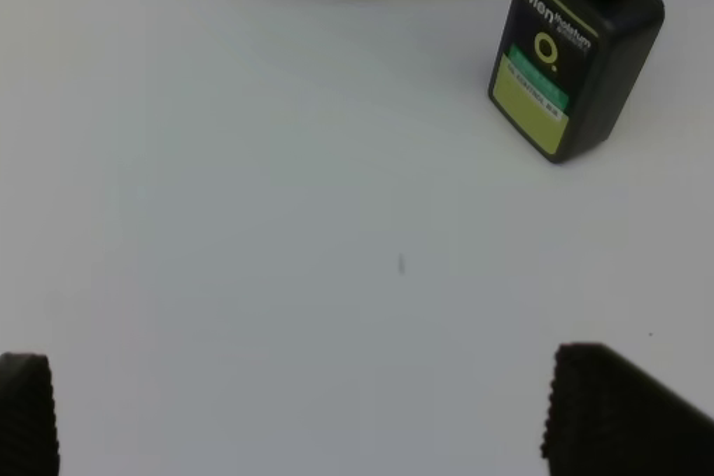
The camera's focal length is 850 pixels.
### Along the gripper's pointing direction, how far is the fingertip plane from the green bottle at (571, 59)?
0.269 m.

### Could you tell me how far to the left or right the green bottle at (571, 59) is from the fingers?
Right: 0.130 m.

